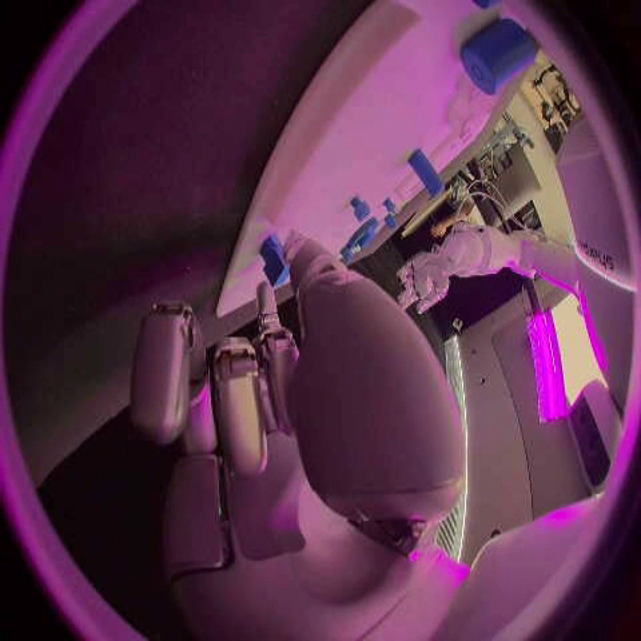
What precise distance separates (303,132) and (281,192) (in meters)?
0.03

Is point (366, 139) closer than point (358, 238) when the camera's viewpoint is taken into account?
Yes

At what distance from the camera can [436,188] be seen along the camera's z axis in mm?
122

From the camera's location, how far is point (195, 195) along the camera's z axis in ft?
0.21

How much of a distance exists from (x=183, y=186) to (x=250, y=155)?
3.3cm

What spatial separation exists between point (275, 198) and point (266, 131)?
1.14 inches

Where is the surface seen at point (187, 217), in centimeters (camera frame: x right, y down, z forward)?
(-6.2, -4.0, 6.8)

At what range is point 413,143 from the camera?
0.345ft

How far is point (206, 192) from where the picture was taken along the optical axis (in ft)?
0.22

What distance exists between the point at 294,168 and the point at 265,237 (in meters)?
0.06

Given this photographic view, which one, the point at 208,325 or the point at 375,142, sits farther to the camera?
the point at 208,325

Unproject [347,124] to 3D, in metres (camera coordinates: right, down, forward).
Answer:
(0.015, -0.071, 0.062)

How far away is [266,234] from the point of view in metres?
0.12

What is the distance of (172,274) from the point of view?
8.8 cm

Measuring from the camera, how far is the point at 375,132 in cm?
7.6

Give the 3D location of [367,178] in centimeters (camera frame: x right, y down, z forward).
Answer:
(4.0, -8.7, 11.8)

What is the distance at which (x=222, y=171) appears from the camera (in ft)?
0.21

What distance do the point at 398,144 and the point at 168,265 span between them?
0.16 meters

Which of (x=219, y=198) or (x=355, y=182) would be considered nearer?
(x=219, y=198)

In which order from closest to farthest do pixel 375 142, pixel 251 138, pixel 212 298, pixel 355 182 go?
pixel 251 138
pixel 375 142
pixel 355 182
pixel 212 298

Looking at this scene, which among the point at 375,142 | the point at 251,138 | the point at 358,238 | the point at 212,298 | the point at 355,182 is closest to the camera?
the point at 251,138

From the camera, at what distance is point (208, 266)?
0.11 metres
